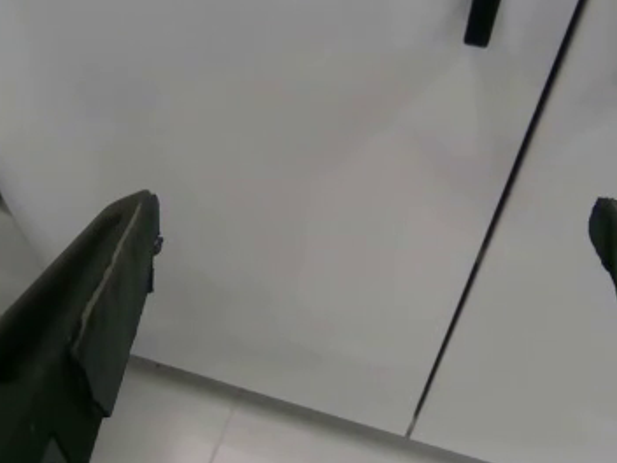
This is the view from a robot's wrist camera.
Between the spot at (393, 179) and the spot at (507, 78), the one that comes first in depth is the spot at (507, 78).
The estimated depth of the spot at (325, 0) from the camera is 0.29 meters.
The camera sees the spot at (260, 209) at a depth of 0.42 meters.
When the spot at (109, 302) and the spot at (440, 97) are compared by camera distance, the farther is the spot at (440, 97).
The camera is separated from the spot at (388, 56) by 0.30 meters.
